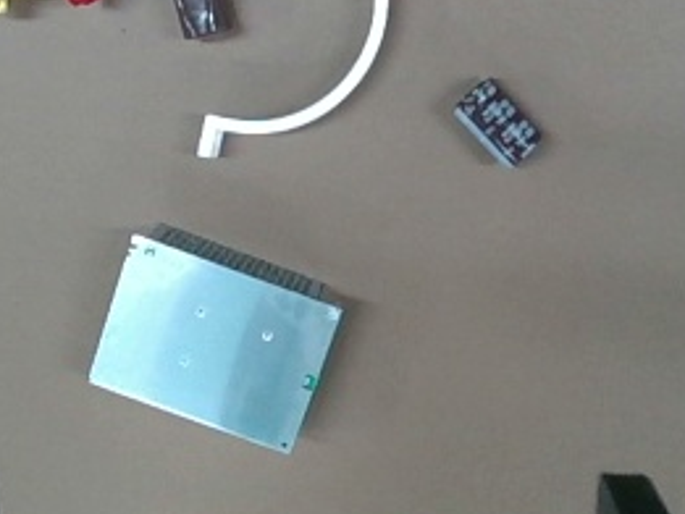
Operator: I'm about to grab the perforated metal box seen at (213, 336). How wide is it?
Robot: About 5.1 inches.
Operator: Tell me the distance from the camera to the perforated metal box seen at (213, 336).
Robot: About 23.8 inches.
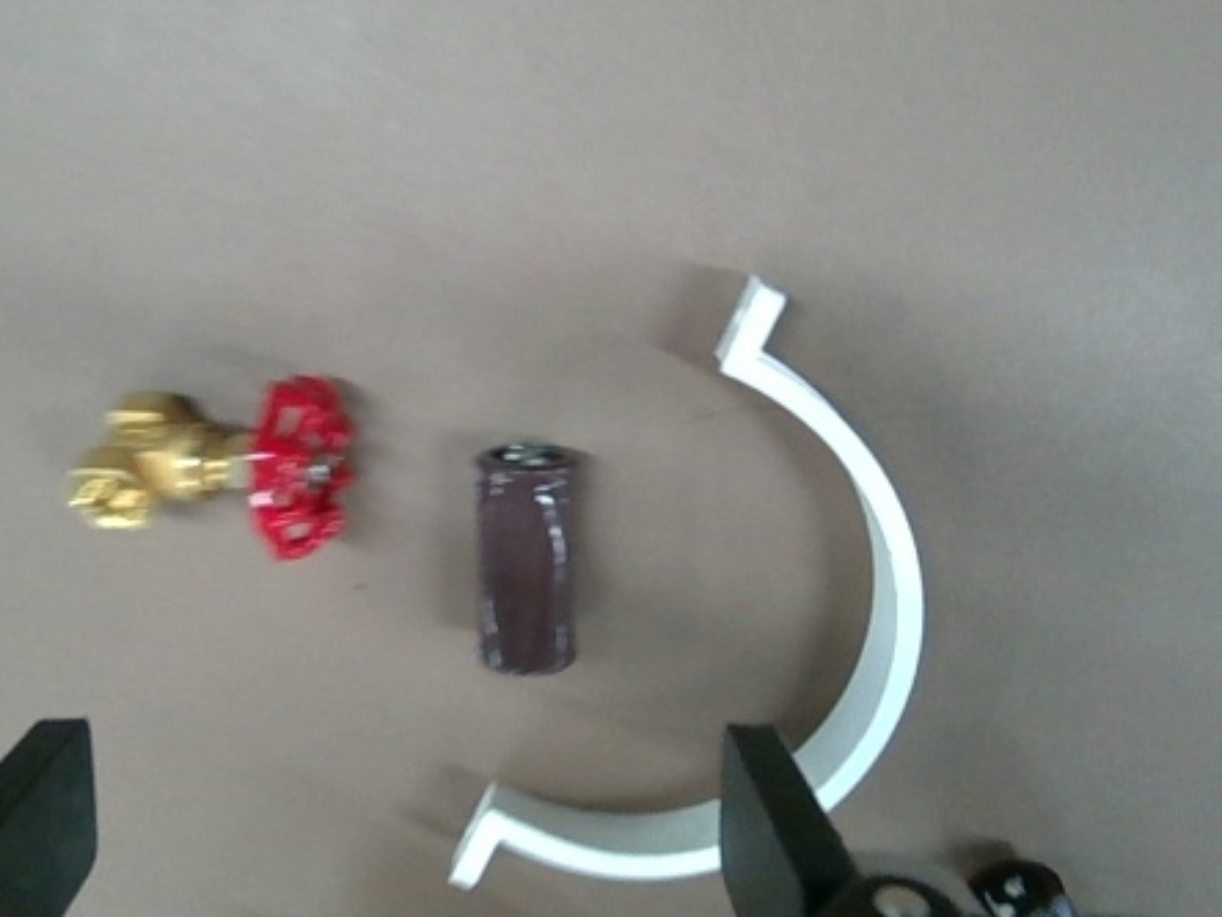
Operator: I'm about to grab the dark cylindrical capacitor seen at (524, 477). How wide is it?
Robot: About 1.0 inches.
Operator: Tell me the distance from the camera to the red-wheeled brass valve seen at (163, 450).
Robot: About 12.0 inches.
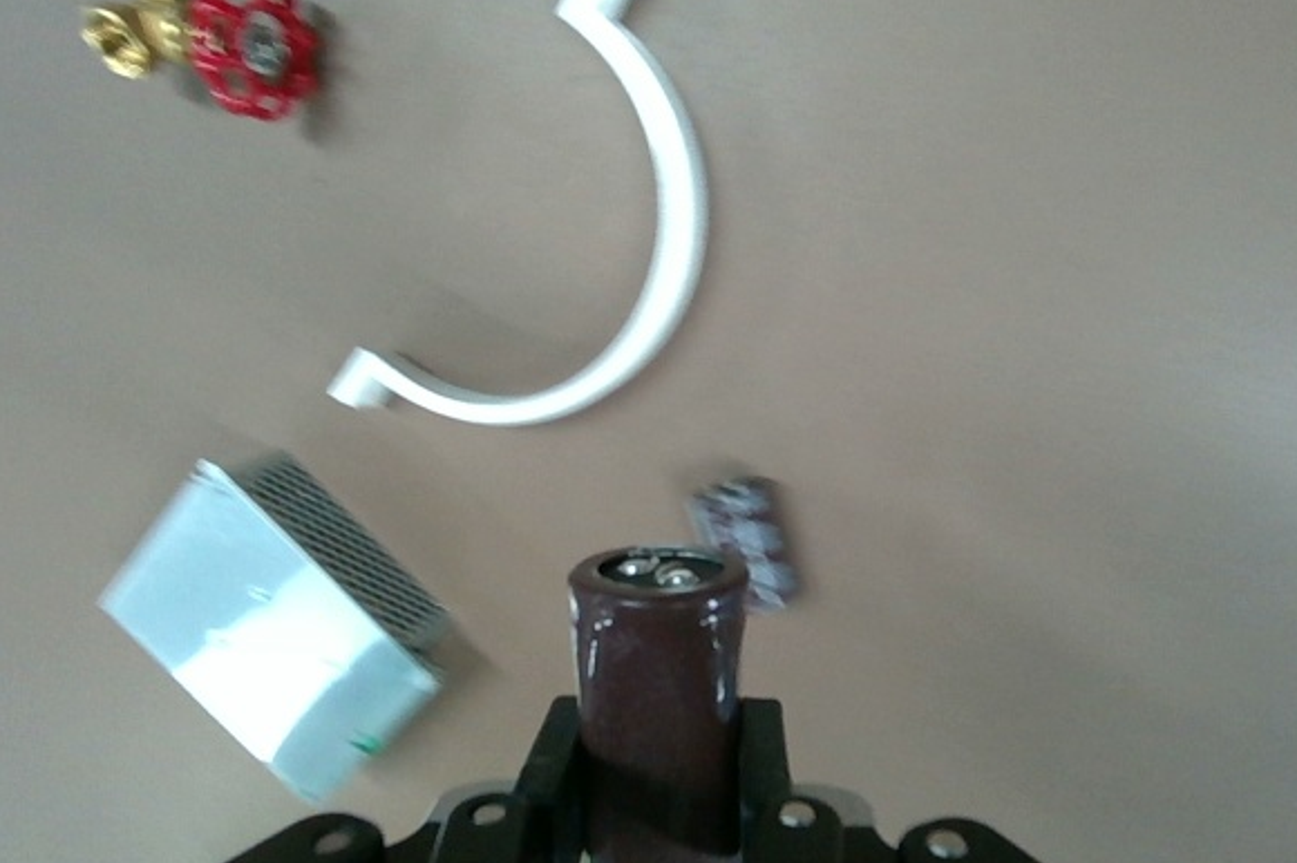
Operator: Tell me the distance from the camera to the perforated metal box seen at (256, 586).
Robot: About 14.3 inches.
